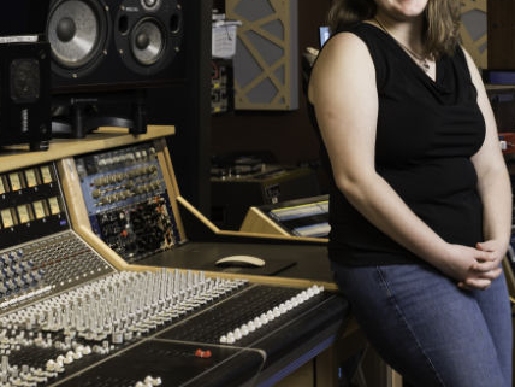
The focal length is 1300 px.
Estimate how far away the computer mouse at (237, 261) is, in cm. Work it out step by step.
Opposite edges: (215, 261), (265, 262)
Actual size ≈ 10.7 cm
Apparent size = √((265 − 215)² + (262 − 261)²) = 50 px
Depth = focal length × actual size ÷ apparent size = 1300 × 10.7 ÷ 50 = 278.2 cm
